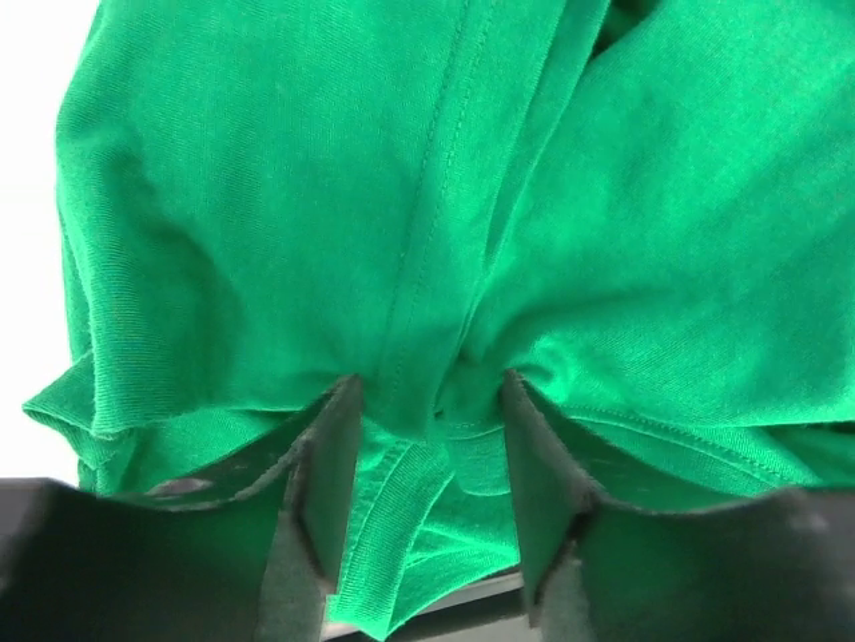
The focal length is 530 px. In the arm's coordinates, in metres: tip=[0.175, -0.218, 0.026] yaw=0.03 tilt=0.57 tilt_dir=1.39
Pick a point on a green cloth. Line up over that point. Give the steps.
Green cloth: pixel (425, 197)
Spot straight below the gripper: (428, 389)
Offset right in the picture ≈ -0.001 m
Offset up in the picture ≈ 0.053 m
Picture right, in the arm's axes = (cos(yaw), sin(yaw)) = (cos(0.03), sin(0.03)) = (1.000, 0.030)
Picture up, in the arm's axes = (-sin(yaw), cos(yaw)) = (-0.030, 1.000)
Move = offset right * picture right + offset up * picture up = -0.001 * (1.000, 0.030) + 0.053 * (-0.030, 1.000) = (-0.003, 0.053) m
New position = tip + move = (0.175, -0.218) + (-0.003, 0.053) = (0.172, -0.165) m
Distance to move = sqrt((-0.003)^2 + 0.053^2) = 0.053 m
Lined up before the move (within 0.02 m)? 0.053 >= 0.02, so no
